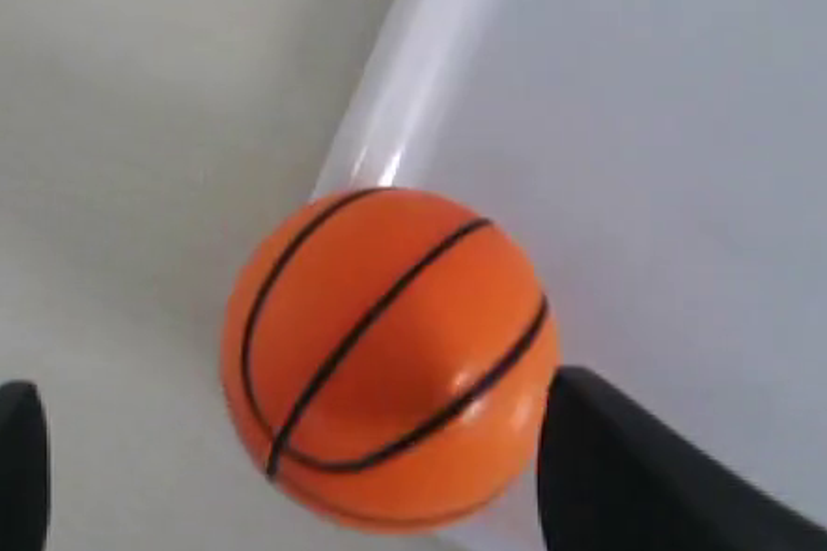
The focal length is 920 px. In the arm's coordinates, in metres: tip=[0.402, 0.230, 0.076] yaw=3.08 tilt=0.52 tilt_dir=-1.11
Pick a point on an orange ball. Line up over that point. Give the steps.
Orange ball: pixel (389, 357)
Where the gripper would land: (340, 429)
Error right in the image ≈ 0.007 m
Error up in the image ≈ 0.010 m
Image right, in the arm's axes = (cos(yaw), sin(yaw)) = (cos(3.08), sin(3.08)) = (-0.998, 0.062)
Image up, in the arm's axes = (-sin(yaw), cos(yaw)) = (-0.062, -0.998)
Move = error right · image right + error up · image up = 0.007 · (-0.998, 0.062) + 0.010 · (-0.062, -0.998) = (-0.008, -0.010) m
New position = tip + move = (0.402, 0.230) + (-0.008, -0.010) = (0.394, 0.220) m
Length of the move = √((-0.008)² + (-0.010)²) = 0.013 m
Lined up to begin with (within 0.02 m)? 0.013 < 0.02, so yes
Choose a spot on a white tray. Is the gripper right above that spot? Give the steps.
White tray: pixel (743, 161)
Where the gripper would land: (340, 429)
Error right in the image ≈ 0.069 m
Error up in the image ≈ 0.047 m
Image right, in the arm's axes = (cos(yaw), sin(yaw)) = (cos(3.08), sin(3.08)) = (-0.998, 0.062)
Image up, in the arm's axes = (-sin(yaw), cos(yaw)) = (-0.062, -0.998)
Move = error right · image right + error up · image up = 0.069 · (-0.998, 0.062) + 0.047 · (-0.062, -0.998) = (-0.072, -0.043) m
New position = tip + move = (0.402, 0.230) + (-0.072, -0.043) = (0.330, 0.187) m
Length of the move = √((-0.072)² + (-0.043)²) = 0.084 m
Lined up (within 0.02 m)? 0.084 ≥ 0.02, so no
